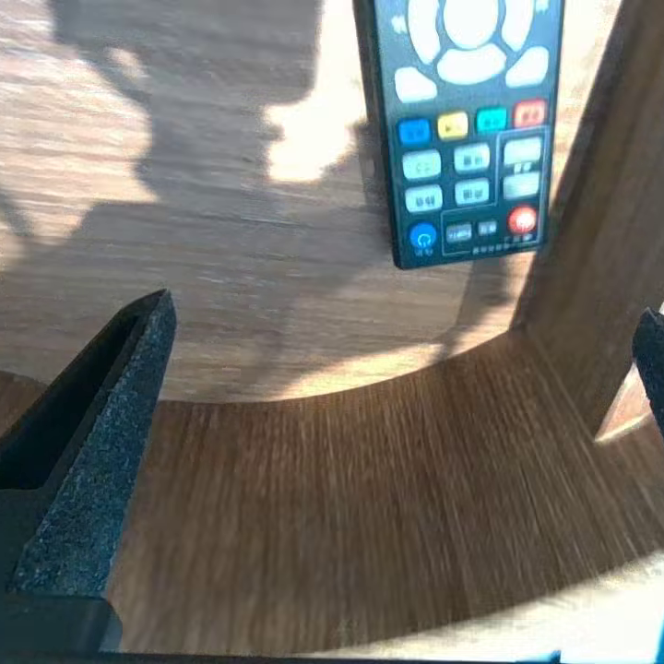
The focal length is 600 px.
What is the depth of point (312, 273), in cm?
20.5
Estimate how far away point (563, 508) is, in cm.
16.4
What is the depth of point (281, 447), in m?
0.216
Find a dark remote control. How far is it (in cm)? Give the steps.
Location: (469, 138)
Opposite edges: (378, 135), (553, 135)
Apparent span = 553 - 378 = 175 px
Actual span ≈ 5.2 cm
Distance = focal length × actual span / apparent span = 600 × 5.2 / 175 = 17.8 cm
